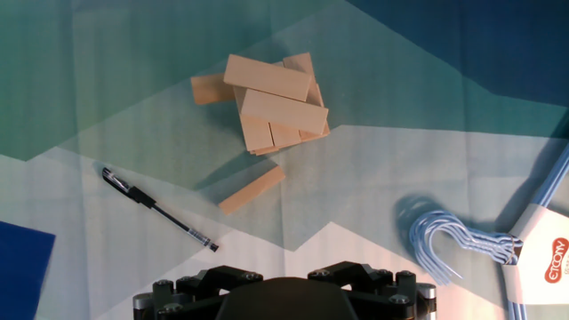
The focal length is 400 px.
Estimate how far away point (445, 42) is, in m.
0.45
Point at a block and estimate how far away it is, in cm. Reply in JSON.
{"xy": [273, 177], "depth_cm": 42.2}
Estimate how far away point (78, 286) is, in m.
0.45
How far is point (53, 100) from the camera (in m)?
0.44
